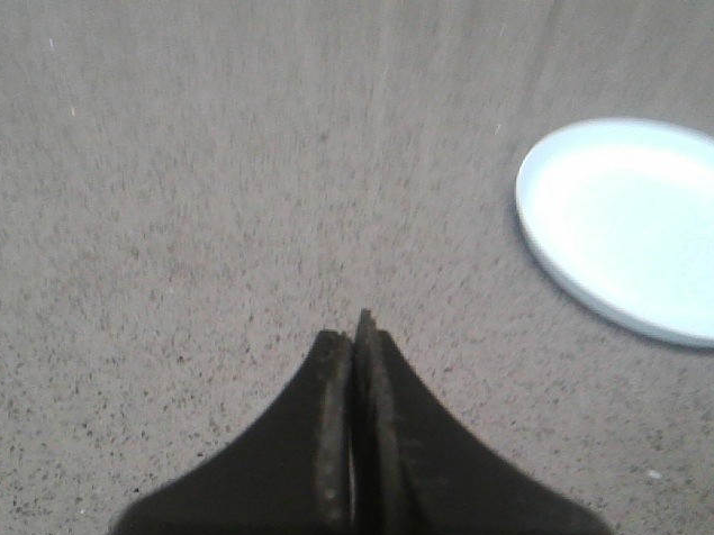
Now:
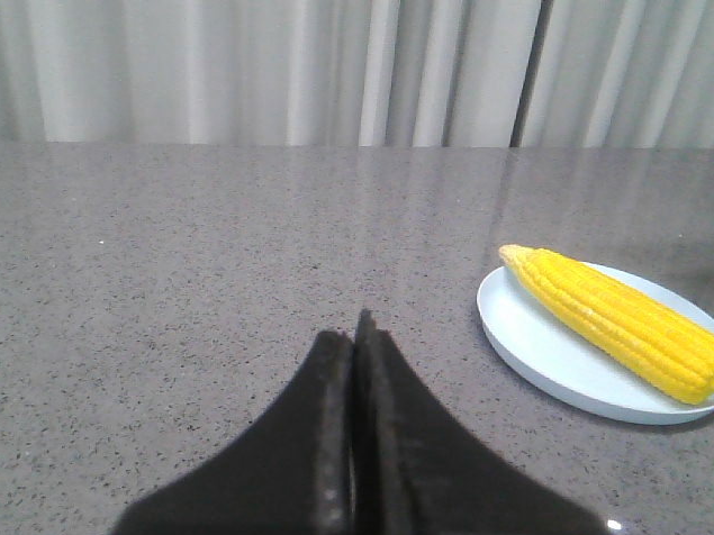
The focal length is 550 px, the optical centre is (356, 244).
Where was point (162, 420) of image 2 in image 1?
[149, 351]
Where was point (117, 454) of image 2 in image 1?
[100, 395]
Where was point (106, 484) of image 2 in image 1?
[89, 433]
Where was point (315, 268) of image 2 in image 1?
[323, 138]
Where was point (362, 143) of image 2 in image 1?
out of view
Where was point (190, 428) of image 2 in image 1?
[180, 360]
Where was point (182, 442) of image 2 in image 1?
[172, 378]
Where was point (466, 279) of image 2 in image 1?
[504, 149]
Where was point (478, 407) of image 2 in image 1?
[508, 326]
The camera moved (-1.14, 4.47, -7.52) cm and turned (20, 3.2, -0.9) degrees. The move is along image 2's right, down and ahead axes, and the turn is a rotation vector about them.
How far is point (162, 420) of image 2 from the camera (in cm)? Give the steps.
In image 1: (149, 351)
Lens distortion: small
With the camera's turn undone = (149, 351) rotated by (-20, -3.2, 0.9) degrees = (76, 576)
Parallax in y = 576 - 420 = 156 px
Pixels from centre = 576 - 244 = 332 px
Depth = (focal length * move down - pixels from centre * move ahead) / parallax = (550 * 4.47 - 332 * (-7.52)) / 156 = (2458.5 - (-2496.64)) / 156 = 4955.14 / 156 = 31.8 cm
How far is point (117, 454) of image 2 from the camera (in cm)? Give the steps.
In image 1: (100, 395)
Lens distortion: small
With the camera's turn undone = (100, 395) rotated by (-20, -3.2, 0.9) degrees = (5, 638)
Parallax in y = 638 - 454 = 184 px
Pixels from centre = 638 - 244 = 394 px
Depth = (focal length * move down - pixels from centre * move ahead) / parallax = (550 * 4.47 - 394 * (-7.52)) / 184 = (2458.5 - (-2962.88)) / 184 = 5421.38 / 184 = 29.5 cm
